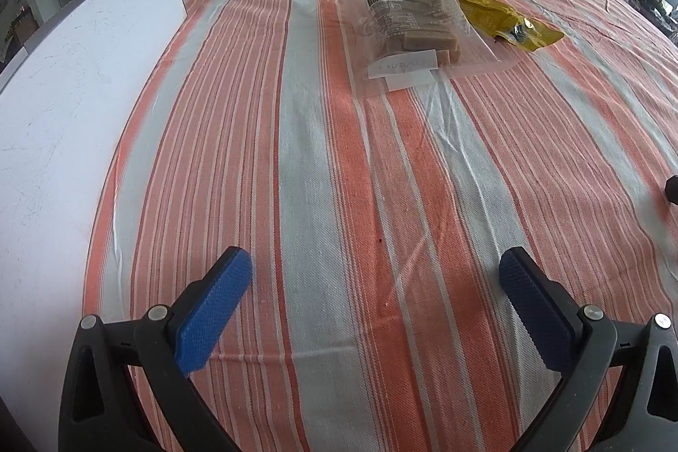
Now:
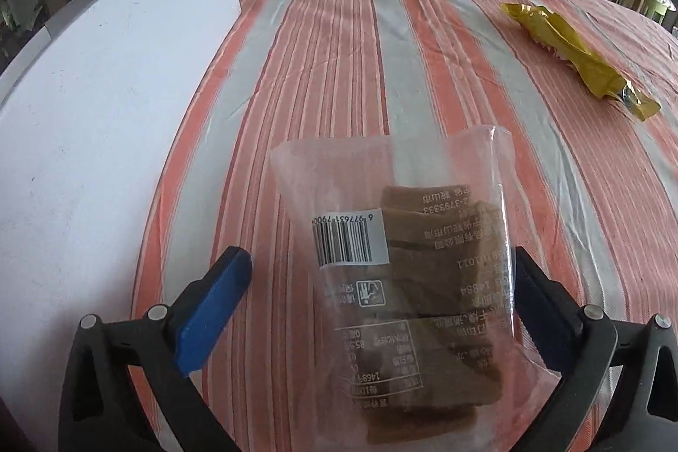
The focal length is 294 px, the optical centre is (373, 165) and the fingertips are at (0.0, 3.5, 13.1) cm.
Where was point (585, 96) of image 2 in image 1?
[480, 39]
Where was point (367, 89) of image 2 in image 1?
[270, 55]
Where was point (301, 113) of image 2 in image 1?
[220, 80]
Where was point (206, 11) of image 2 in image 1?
[155, 17]
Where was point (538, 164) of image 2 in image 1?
[409, 88]
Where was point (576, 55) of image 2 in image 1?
[469, 6]
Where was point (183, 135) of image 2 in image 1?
[136, 111]
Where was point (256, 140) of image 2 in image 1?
[185, 108]
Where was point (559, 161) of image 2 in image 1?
[434, 85]
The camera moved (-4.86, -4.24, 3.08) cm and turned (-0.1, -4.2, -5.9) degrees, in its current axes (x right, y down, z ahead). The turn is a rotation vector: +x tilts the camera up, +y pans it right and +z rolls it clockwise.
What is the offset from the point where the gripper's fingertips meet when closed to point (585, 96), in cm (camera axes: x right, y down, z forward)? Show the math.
Match in image 1: (480, 39)
Lens distortion: too large to triangulate
Estimated depth ≈ 17.4 cm
Right of the camera ≈ 15.9 cm
Down from the camera ≈ -5.1 cm
Offset = (right, down, depth) - fingertips = (15.9, -5.1, 17.4) - (0.0, 3.5, 13.1) = (15.9, -8.6, 4.3) cm
Between the fingers? no
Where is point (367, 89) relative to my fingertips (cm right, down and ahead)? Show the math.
Match in image 1: (270, 55)
Lens distortion: too large to triangulate
Estimated depth ≈ 17.0 cm
Right of the camera = (x - centre x) · depth / focal length = (367 - 373) · 17.0 / 294 = -0.3 cm
Down from the camera = (y - centre y) · depth / focal length = (89 - 165) · 17.0 / 294 = -4.4 cm
Offset = (right, down, depth) - fingertips = (-0.3, -4.4, 17.0) - (0.0, 3.5, 13.1) = (-0.3, -7.9, 3.9) cm
Between the fingers? no
